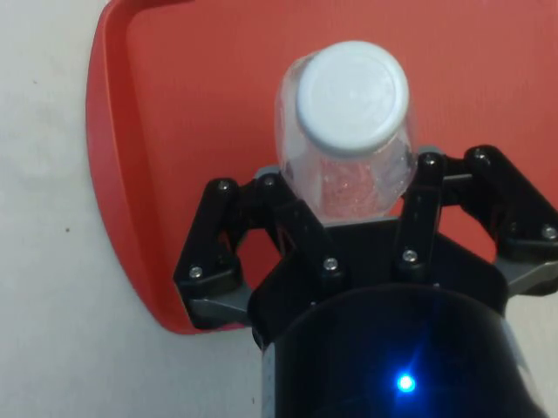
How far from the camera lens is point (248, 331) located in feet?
1.43

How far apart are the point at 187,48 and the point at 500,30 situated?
233mm

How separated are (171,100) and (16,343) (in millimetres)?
240

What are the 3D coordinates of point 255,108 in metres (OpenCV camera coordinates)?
(-0.020, -0.085, 0.408)

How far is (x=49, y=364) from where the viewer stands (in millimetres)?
445

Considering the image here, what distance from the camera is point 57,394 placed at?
449 millimetres

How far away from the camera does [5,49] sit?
0.41 metres

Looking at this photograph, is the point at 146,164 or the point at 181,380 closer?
the point at 146,164

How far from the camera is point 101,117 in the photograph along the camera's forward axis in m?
0.39

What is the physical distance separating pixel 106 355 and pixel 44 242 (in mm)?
106

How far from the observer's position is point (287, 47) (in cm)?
40.0

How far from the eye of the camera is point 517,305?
1.399 feet

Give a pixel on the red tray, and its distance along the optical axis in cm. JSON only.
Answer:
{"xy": [173, 104], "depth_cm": 40.9}

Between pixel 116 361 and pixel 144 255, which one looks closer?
pixel 144 255

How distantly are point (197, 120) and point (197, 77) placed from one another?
3.2cm

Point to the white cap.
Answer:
(352, 97)

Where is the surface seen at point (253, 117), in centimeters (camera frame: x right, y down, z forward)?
(-2.1, -7.8, 40.9)

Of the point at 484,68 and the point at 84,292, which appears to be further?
the point at 84,292

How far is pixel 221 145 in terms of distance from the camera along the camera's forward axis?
16.24 inches
